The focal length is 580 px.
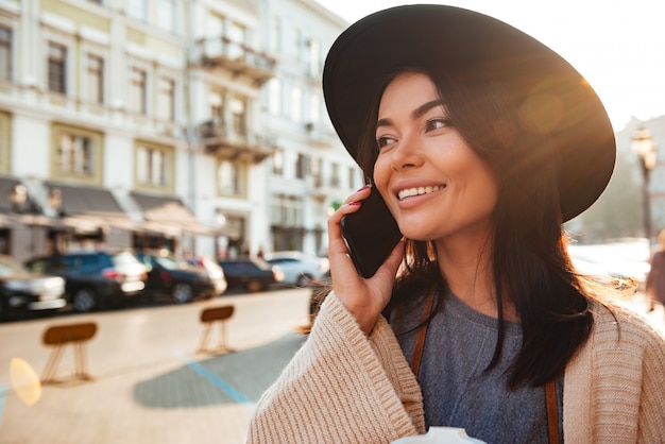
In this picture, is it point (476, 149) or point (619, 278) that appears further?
point (619, 278)

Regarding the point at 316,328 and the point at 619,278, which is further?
the point at 619,278

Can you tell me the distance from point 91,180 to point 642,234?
50.8 metres

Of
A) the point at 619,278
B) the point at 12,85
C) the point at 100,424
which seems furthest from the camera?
the point at 12,85

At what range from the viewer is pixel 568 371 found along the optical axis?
128cm

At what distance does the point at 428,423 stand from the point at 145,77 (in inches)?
1042

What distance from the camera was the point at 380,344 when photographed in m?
1.37

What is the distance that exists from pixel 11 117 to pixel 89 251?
27.2 ft

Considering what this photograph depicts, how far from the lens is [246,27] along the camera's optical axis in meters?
30.7

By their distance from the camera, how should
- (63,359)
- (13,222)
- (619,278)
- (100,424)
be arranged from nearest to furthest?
(619,278) < (100,424) < (63,359) < (13,222)

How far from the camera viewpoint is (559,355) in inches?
51.3

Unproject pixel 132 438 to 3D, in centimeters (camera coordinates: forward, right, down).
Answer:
(513, -177, 191)

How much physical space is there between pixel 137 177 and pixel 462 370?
25121mm

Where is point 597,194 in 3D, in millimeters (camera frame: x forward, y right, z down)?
(1589, 723, -74)

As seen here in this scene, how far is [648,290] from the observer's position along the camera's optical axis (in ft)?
24.8

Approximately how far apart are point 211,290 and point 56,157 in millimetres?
9043

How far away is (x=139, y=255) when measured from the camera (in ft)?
56.5

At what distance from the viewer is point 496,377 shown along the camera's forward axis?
1.38m

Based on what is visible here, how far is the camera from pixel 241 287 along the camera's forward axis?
21297 mm

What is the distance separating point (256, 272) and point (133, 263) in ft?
20.6

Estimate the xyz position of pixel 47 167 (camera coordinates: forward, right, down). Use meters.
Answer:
(21.25, -10.41, -2.00)

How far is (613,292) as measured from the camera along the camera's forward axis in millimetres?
1518

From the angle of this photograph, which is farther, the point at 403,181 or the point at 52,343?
the point at 52,343
